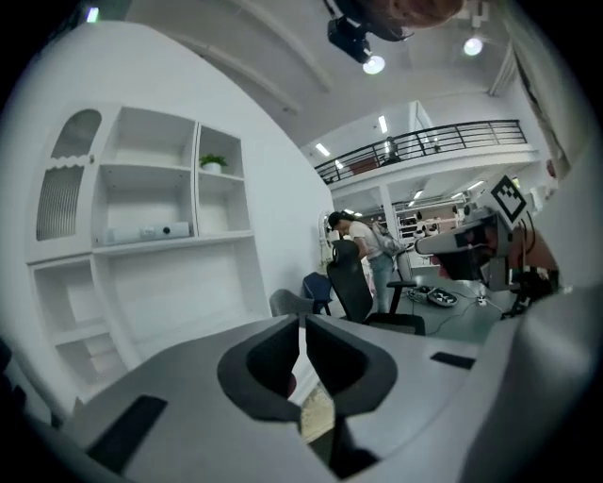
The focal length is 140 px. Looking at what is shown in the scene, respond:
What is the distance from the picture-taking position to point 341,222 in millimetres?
1556

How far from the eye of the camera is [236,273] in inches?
34.73

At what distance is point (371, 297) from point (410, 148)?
14.611 feet

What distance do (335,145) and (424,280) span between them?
5239 millimetres

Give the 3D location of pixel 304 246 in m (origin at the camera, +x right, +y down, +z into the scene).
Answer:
(0.060, 0.020, 1.582)

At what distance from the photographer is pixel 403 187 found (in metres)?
3.621

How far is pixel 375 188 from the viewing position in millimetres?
3631

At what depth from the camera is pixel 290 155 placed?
1.617 metres

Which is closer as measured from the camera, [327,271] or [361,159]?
[327,271]

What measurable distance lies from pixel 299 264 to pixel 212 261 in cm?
86.6

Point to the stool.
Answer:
(319, 412)

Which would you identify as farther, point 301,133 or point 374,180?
point 301,133

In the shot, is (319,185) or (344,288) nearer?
(344,288)

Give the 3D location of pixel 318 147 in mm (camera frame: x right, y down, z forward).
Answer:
(759, -3800, 4875)

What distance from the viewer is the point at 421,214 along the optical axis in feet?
11.369

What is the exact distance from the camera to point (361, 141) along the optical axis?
4.327 metres

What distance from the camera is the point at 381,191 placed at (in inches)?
135.93

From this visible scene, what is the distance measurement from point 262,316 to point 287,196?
116.0 centimetres
